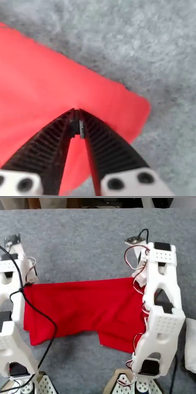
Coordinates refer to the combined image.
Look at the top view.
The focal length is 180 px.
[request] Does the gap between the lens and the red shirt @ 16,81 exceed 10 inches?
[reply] nope
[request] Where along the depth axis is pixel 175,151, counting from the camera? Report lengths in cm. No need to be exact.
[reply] 16 centimetres from the camera.
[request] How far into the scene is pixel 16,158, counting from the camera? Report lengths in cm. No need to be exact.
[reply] Roughly 9 centimetres from the viewpoint.
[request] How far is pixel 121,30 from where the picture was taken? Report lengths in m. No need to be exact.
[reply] 0.11 metres, roughly.
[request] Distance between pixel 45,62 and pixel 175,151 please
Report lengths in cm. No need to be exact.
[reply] Around 12 centimetres.
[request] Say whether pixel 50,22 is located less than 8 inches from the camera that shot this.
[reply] yep
